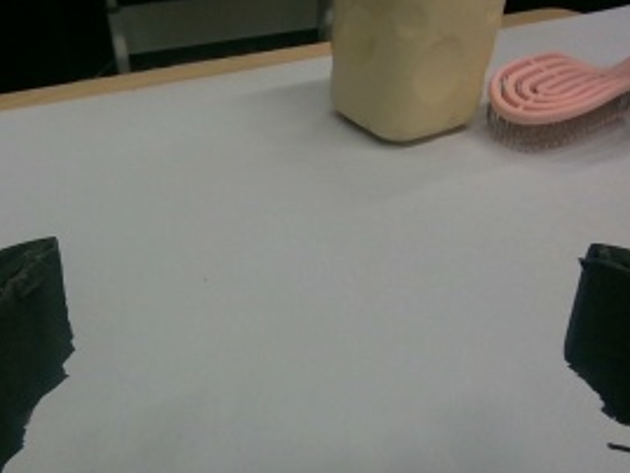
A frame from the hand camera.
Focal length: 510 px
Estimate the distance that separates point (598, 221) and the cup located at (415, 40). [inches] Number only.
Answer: 5.4
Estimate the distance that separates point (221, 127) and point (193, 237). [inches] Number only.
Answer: 5.0
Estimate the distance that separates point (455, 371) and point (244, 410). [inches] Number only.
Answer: 3.1
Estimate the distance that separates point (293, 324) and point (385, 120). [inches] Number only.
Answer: 6.6
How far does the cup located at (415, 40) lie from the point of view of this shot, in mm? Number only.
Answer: 291
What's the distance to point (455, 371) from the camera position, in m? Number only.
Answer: 0.195
